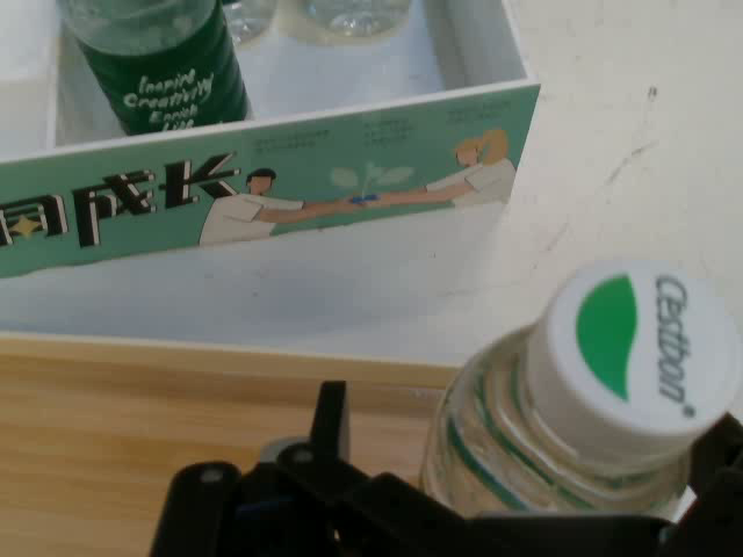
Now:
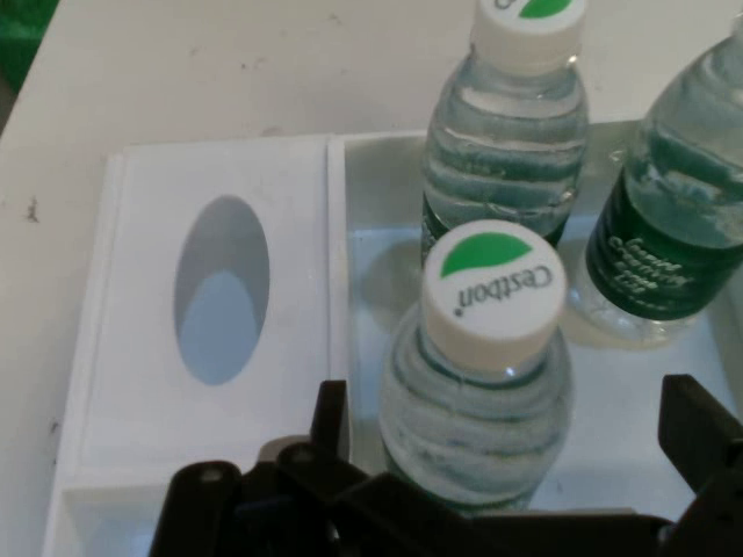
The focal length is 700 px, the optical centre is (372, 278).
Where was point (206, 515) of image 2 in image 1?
on the gripper
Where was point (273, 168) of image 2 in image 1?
out of view
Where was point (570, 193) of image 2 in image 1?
out of view
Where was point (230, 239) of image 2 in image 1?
out of view
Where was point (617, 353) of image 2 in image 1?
[348, 49]
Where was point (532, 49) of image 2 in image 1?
out of view
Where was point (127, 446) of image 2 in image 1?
out of view
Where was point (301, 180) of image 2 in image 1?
out of view
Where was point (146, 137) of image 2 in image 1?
out of view
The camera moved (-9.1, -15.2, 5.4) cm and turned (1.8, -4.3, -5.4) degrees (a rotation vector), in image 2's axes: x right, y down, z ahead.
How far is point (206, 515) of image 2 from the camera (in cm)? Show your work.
Match in image 1: it moves with the camera, so can't triangulate
Estimated depth ≈ 10.9 cm
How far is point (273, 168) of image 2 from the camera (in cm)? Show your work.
Match in image 1: out of view, so can't triangulate
Estimated depth ≈ 31.8 cm
